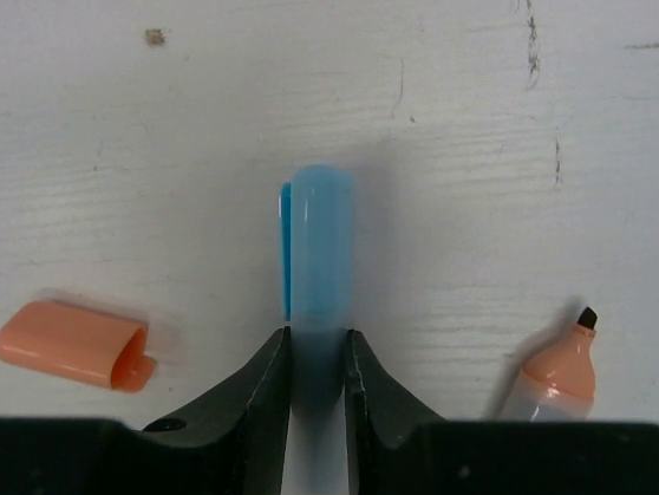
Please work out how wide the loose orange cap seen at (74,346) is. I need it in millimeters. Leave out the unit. 23
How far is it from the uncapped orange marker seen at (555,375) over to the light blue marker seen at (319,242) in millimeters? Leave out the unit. 82
